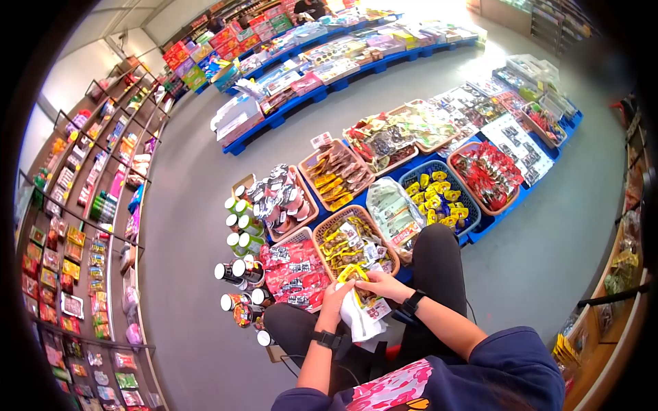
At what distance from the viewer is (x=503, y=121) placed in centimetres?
86.0

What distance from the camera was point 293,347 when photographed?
47.7 cm

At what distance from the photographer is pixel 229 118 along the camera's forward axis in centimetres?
141.7

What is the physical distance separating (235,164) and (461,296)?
5.523ft

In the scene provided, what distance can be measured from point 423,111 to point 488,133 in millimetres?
408

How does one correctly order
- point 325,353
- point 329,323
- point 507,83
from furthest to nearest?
point 507,83, point 329,323, point 325,353

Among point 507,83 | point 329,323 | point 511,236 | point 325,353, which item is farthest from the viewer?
point 507,83

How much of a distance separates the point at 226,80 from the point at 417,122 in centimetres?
245.9

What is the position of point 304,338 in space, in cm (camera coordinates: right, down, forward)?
(-8.0, 29.8, 47.0)

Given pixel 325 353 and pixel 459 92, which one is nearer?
pixel 325 353

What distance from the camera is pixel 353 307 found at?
1.469 ft

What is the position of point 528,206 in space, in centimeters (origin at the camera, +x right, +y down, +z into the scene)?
(102.2, -7.6, 76.7)

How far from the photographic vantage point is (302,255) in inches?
33.47

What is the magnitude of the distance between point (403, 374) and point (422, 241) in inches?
12.74

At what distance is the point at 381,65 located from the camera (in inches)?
55.70

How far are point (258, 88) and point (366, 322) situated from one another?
1.833 meters

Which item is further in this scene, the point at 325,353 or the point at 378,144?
the point at 378,144

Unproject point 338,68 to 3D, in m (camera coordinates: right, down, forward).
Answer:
(0.022, -1.176, 1.323)

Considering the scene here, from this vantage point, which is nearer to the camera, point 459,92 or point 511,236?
point 511,236

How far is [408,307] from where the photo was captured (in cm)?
42.2

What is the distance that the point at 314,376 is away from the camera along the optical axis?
1.203 feet

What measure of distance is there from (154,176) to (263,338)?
3014 millimetres

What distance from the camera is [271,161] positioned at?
1.370 meters
